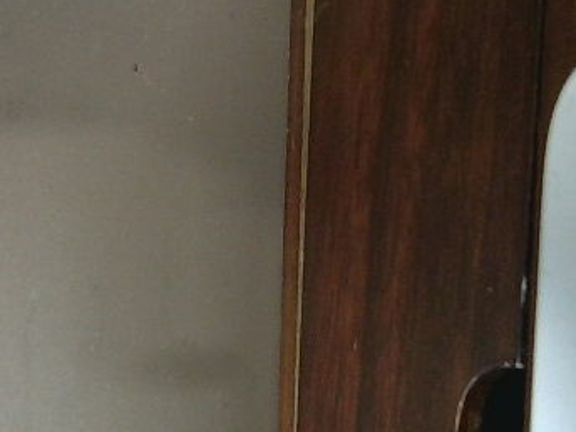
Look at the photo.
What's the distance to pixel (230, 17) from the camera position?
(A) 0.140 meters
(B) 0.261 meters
B
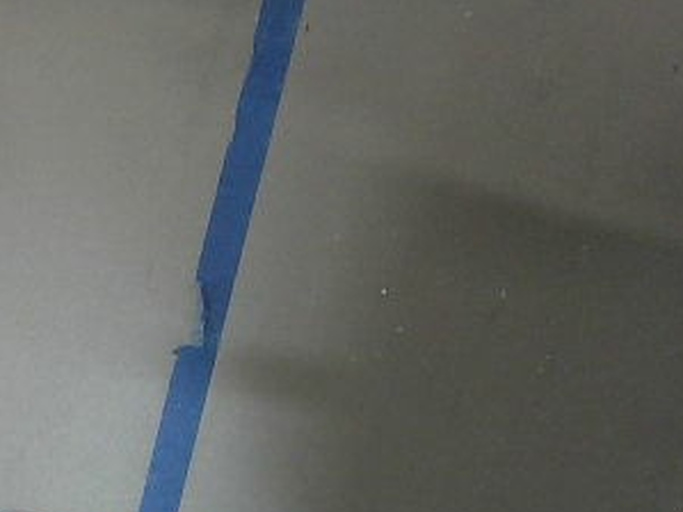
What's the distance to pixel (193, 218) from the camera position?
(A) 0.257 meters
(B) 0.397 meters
A
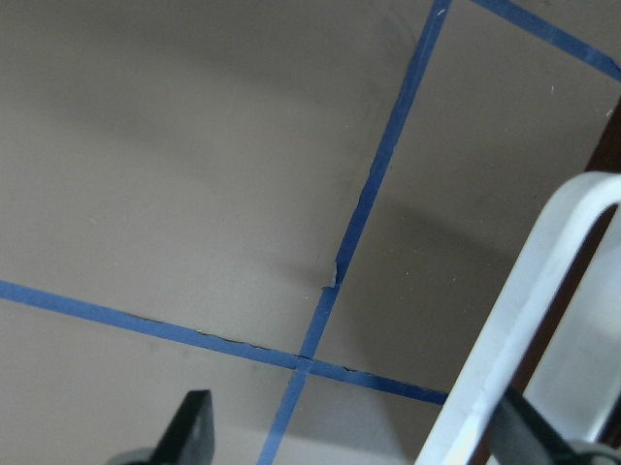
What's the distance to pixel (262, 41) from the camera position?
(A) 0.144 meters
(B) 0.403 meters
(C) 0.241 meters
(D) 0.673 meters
C
